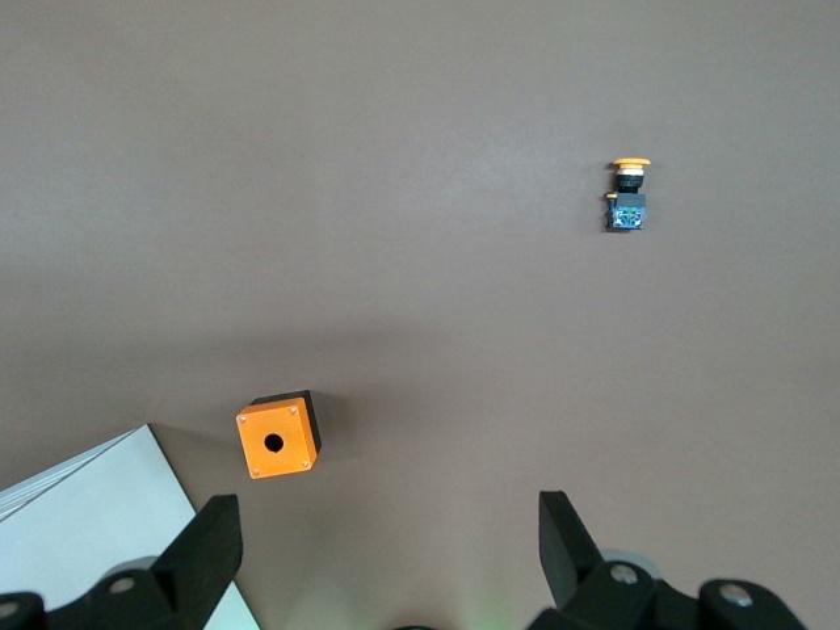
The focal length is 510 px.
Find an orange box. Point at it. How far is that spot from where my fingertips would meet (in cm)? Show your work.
Where the fingertips would meet: pixel (389, 502), depth: about 16.4 cm
Orange box: pixel (278, 427), depth: about 57.1 cm
Forward = object depth - fingertip depth = 57.1 - 16.4 = 40.7 cm
Right of the fingertips: about -15.1 cm
Down from the fingertips: about 6.4 cm
Total distance = sqrt(forward^2 + right^2 + down^2) = sqrt(40.7^2 + (-15.1)^2 + 6.4^2) = 43.9 cm
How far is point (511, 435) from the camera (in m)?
0.63
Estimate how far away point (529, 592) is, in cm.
66.6
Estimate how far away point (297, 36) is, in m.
0.56
